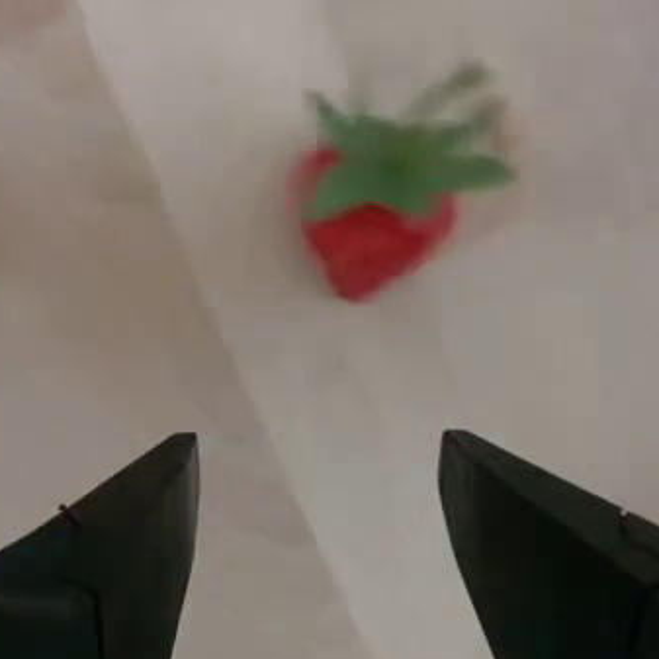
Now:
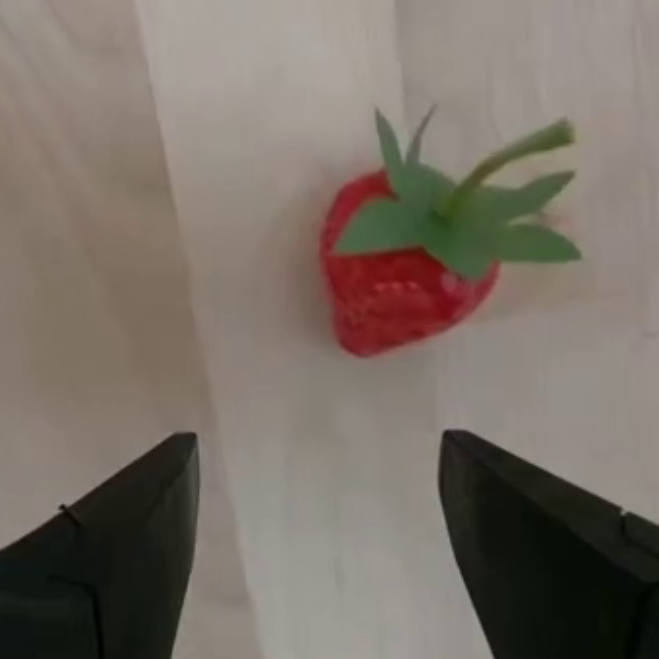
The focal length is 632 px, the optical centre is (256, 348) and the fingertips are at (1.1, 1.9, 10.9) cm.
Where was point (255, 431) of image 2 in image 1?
[282, 387]
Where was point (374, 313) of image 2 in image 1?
[354, 264]
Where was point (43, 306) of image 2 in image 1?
[79, 319]
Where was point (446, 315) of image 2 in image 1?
[418, 253]
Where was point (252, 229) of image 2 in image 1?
[238, 208]
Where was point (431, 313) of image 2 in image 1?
[404, 253]
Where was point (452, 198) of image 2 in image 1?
[402, 147]
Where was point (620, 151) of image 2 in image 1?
[551, 66]
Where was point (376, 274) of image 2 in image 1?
[344, 231]
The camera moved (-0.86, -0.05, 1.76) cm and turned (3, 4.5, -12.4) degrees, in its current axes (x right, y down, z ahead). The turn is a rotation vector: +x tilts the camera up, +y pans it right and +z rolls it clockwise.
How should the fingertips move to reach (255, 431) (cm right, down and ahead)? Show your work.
Match in image 1: (282, 387)
Lens distortion: small
Without the rotation = (282, 387) rotated by (-3, -4.5, 12.4) degrees = (220, 419)
Shift in x = 220 − 255 = -35 px
Pixels from centre = 220 − 256 = -36 px
Depth = (focal length × move right − pixels from centre × move ahead) / shift = (632 × (-0.86) − (-36) × 1.76) / (-35) = (-543.52 − (-63.36)) / (-35) = -480.16 / (-35) = 13.7 cm
Right of the camera = (x − centre x) × depth / focal length = (255 − 256) × 13.7 / 632 = 0.0 cm
Down from the camera = (y − centre y) × depth / focal length = (431 − 348) × 13.7 / 632 = 1.8 cm
Offset = (right, down, depth) − fingertips = (0.0, 1.8, 13.7) − (1.1, 1.9, 10.9) = (-1.1, -0.1, 2.8) cm
Would closing now pinch that exact spot? no
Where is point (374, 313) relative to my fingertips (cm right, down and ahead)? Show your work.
Match in image 1: (354, 264)
Lens distortion: small
Without the rotation = (354, 264) rotated by (-3, -4.5, 12.4) degrees = (316, 315)
Shift in x = 316 − 374 = -58 px
Pixels from centre = 316 − 256 = 60 px
Depth = (focal length × move right − pixels from centre × move ahead) / shift = (632 × (-0.86) − 60 × 1.76) / (-58) = (-543.52 − 105.6) / (-58) = -649.12 / (-58) = 11.2 cm
Right of the camera = (x − centre x) × depth / focal length = (374 − 256) × 11.2 / 632 = 2.1 cm
Down from the camera = (y − centre y) × depth / focal length = (313 − 348) × 11.2 / 632 = -0.6 cm
Offset = (right, down, depth) − fingertips = (2.1, -0.6, 11.2) − (1.1, 1.9, 10.9) = (1.0, -2.5, 0.3) cm
Would closing now pinch that exact spot? no
